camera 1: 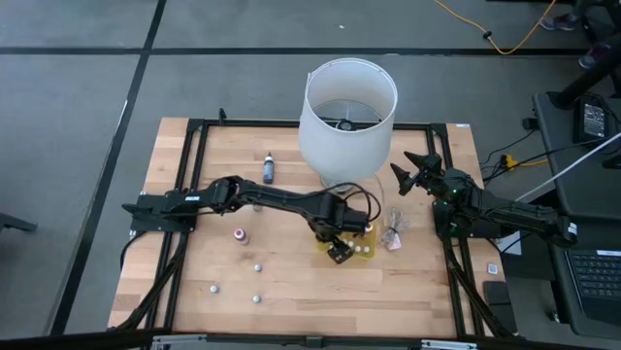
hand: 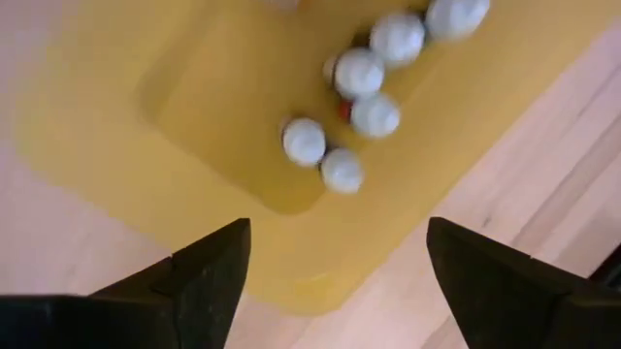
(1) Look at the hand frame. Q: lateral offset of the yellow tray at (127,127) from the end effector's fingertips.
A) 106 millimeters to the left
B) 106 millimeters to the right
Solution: A)
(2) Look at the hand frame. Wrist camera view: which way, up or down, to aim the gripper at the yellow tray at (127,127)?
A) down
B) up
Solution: B)
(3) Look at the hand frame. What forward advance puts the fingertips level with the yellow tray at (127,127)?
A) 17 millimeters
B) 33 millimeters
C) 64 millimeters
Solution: C)
